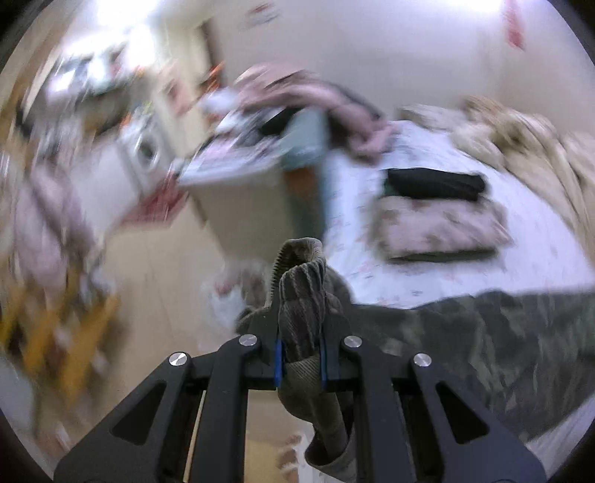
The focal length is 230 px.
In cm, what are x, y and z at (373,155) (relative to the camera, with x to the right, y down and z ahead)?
(26.4, -29.9, 74.3)

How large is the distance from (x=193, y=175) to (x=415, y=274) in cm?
68.0

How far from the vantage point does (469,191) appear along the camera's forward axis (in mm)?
412

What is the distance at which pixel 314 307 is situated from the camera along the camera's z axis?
0.302ft

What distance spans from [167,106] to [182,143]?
0.562 metres

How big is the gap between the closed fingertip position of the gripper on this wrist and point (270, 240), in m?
0.668

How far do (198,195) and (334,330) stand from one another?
0.737 meters

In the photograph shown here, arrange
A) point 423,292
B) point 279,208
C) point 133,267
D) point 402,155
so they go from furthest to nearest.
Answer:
point 133,267
point 402,155
point 279,208
point 423,292

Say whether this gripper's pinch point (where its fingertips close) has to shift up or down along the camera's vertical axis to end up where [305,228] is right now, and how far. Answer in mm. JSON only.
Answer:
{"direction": "up", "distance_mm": 58}

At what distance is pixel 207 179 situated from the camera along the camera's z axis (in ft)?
2.113

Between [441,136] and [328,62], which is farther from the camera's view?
[328,62]

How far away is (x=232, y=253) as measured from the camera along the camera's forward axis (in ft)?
2.917

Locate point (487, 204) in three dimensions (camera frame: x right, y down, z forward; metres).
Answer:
(0.454, -0.083, 0.407)

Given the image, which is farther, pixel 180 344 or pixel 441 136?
pixel 441 136

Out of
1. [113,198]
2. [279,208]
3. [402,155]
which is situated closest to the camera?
[279,208]

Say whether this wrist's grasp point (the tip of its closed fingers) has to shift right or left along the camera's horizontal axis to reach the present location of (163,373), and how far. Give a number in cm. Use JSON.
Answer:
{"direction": "left", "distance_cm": 4.3}

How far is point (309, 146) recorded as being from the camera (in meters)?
0.385

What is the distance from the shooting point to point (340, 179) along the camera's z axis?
0.657 metres

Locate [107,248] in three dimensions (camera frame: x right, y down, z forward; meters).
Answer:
(-1.725, 0.077, 1.522)

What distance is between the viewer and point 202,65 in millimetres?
2443

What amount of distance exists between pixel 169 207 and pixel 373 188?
1.824 metres

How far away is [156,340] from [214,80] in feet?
10.781

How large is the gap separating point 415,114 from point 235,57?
120.7 centimetres

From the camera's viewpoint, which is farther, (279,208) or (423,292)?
(279,208)

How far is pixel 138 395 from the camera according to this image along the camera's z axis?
4.4 cm

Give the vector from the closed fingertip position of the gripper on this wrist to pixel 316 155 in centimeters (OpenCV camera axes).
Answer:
(3.0, -17.9, 24.5)

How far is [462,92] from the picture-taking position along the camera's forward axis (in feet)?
3.485
